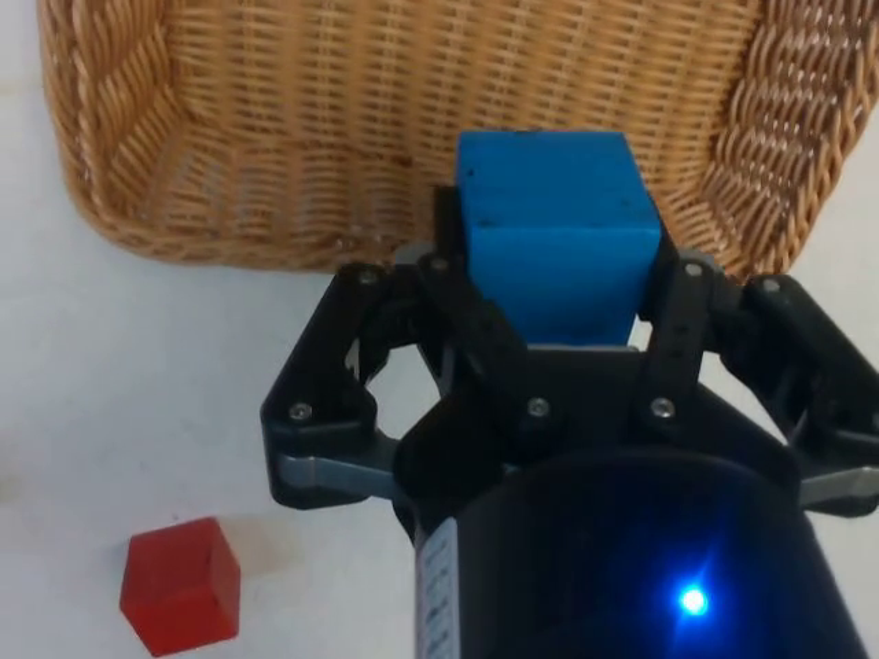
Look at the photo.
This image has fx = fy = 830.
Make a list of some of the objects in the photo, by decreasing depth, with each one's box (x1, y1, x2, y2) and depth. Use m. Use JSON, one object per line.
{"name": "red cube", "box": [119, 518, 240, 656], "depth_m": 0.445}
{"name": "wicker basket", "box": [38, 0, 879, 276], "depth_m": 0.341}

